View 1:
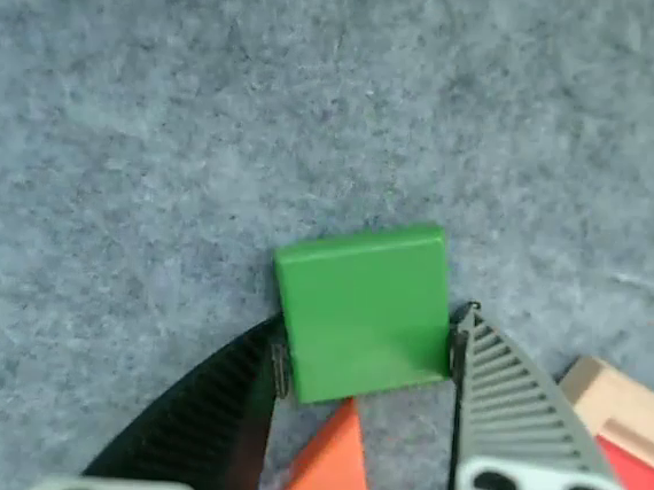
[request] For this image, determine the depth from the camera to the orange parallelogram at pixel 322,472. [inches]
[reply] 4.7 inches
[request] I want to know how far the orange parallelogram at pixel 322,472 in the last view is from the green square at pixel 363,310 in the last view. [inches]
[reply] 1.6 inches
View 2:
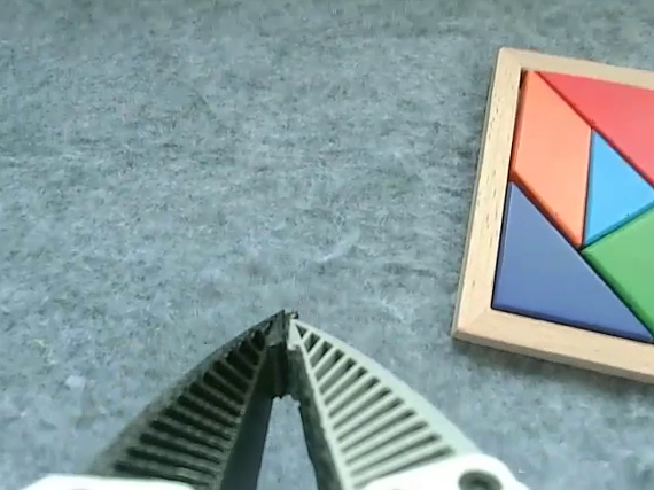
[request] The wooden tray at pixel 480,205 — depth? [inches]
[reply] 7.0 inches
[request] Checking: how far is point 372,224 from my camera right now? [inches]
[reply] 7.2 inches
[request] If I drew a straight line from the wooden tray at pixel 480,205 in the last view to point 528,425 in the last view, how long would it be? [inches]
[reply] 2.8 inches
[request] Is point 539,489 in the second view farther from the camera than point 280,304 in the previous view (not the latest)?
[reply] yep
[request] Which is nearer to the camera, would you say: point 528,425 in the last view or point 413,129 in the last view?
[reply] point 528,425 in the last view
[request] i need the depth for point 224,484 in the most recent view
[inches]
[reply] 3.2 inches
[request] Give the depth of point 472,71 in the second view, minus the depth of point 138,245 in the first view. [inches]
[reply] 4.0 inches
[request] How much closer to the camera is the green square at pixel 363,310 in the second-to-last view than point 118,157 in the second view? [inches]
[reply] 3.4 inches
